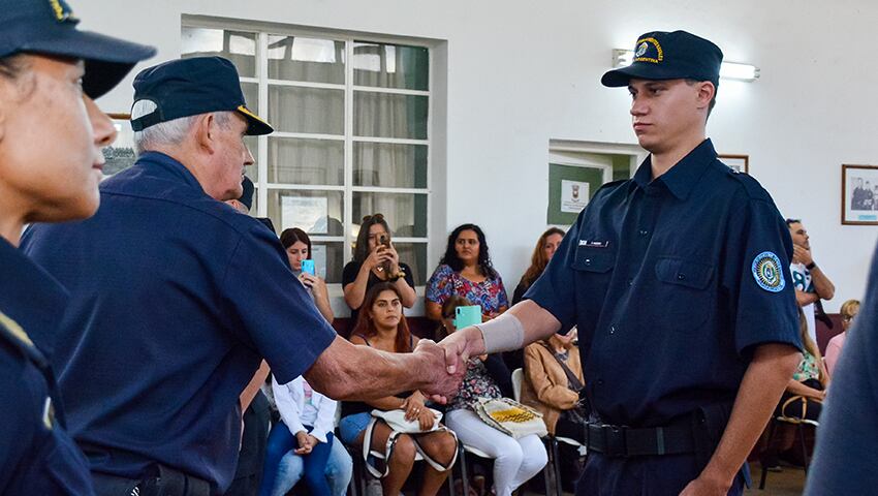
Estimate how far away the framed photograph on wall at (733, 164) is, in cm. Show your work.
Edge pixels: (718, 158), (749, 159)
Physical size ~ 24.8 cm
Size in pixels = sqrt((749 - 718)**2 + (159 - 158)**2) = 31 px
Focal length ~ 1070 px
Distance from the camera = focal length * physical size / size in pixels = 1070 * 24.8 / 31 = 856.0 cm
